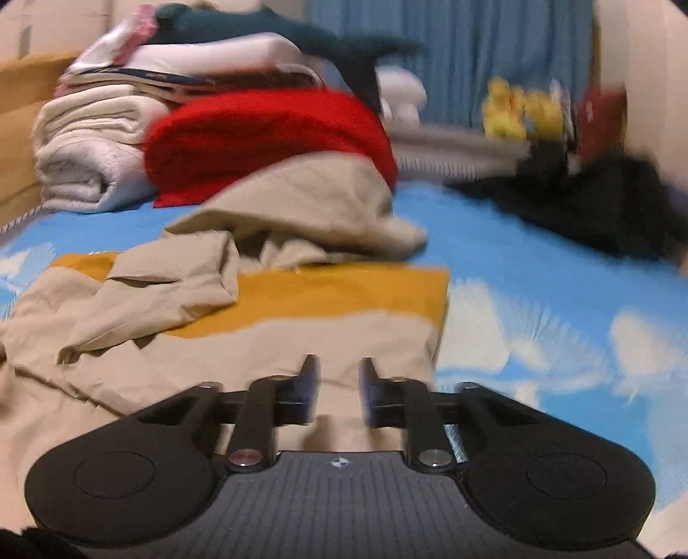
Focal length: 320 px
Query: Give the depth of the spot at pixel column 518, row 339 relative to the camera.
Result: 31.3 cm
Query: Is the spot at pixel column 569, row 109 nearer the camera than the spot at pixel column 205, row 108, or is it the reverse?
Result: the spot at pixel column 205, row 108
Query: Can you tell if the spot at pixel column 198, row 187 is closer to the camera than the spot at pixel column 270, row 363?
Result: no
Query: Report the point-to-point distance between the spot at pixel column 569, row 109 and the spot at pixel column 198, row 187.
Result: 166.0 cm
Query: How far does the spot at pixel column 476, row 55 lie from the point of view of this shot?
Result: 131.2 cm
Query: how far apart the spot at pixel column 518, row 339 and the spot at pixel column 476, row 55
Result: 175.3 cm
